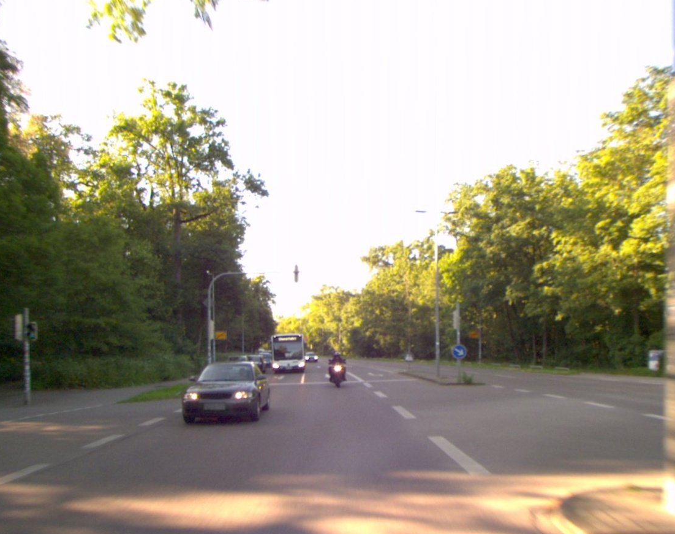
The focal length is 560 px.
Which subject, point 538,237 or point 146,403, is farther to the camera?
point 538,237

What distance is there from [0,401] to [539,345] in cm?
4106

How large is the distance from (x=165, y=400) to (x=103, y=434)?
28.6ft

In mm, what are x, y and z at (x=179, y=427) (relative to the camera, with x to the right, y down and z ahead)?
(-3685, 3726, 12519)

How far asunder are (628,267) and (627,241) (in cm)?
254

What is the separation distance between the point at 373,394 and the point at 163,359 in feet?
54.5

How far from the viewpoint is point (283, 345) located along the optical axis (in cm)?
4383

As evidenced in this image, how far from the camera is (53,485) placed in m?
7.08

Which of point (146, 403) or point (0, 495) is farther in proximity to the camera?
point (146, 403)

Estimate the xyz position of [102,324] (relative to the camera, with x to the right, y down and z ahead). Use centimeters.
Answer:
(-1118, 276, 2631)

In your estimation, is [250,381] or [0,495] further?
[250,381]

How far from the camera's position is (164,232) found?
5450 centimetres

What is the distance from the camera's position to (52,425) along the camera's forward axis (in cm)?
1323

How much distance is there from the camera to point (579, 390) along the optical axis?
20.8m

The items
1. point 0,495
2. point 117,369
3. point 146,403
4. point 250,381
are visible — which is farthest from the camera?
point 117,369

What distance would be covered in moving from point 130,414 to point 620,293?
25.4m

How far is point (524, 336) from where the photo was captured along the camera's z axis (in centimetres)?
5033

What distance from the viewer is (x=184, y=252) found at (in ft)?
152

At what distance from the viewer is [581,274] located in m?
38.2

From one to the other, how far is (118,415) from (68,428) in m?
2.78

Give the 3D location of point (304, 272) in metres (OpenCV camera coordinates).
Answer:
(-1.53, 0.34, 25.48)

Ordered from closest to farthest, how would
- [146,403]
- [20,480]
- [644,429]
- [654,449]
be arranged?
1. [20,480]
2. [654,449]
3. [644,429]
4. [146,403]

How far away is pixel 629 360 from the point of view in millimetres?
32116
